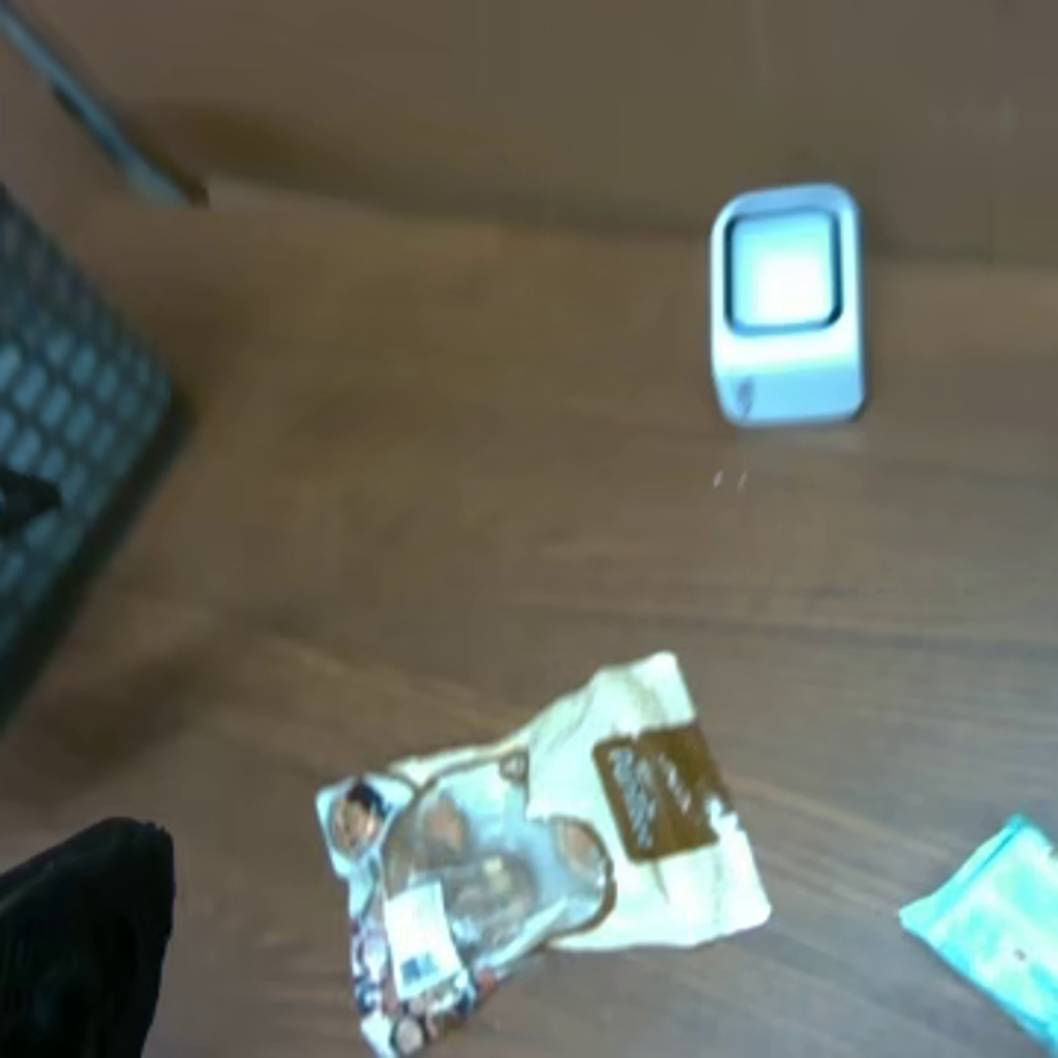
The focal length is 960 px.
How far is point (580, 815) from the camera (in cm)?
51.2
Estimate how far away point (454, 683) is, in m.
0.600
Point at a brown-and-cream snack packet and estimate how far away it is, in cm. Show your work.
Position in the image: (553, 839)
Opposite edges: (353, 918), (722, 782)
Apparent size = sqrt((722 - 353)^2 + (918 - 782)^2) = 393 px
True size: about 21.4 cm
Distance = focal length * true size / apparent size = 960 * 21.4 / 393 = 52.3 cm
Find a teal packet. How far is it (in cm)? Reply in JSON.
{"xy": [997, 921], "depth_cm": 43.5}
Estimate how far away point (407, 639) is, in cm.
62.5
